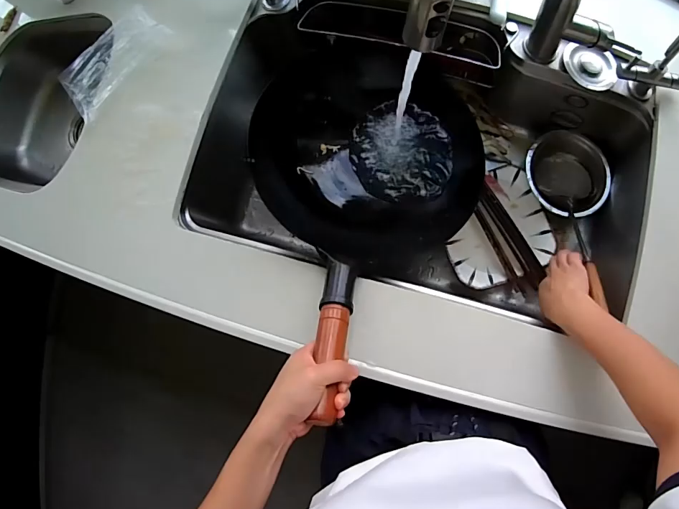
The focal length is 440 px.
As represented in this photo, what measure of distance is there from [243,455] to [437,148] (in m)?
0.486

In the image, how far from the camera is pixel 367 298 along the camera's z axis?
0.523m

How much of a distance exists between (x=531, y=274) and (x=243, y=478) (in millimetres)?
526

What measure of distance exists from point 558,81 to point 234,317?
21.69 inches

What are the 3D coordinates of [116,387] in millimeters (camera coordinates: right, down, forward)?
(-999, 566, 1717)

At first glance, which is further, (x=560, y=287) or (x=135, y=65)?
(x=135, y=65)

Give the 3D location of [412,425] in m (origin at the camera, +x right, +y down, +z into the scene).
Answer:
(0.083, 0.196, 0.475)

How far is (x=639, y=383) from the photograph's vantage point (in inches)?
13.47

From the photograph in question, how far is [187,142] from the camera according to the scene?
59.0cm

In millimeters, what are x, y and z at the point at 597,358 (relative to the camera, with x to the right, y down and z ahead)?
(274, 107, 404)

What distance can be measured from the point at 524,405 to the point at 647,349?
184mm

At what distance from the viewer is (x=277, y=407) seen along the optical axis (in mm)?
397

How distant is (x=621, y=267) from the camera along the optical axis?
0.559m

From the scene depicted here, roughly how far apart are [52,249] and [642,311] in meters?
0.866

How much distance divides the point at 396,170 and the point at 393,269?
160 millimetres

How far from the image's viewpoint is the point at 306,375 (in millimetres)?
410

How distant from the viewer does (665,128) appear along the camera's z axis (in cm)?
46.8

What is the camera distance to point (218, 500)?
14.85 inches

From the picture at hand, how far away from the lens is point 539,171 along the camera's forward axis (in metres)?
0.718
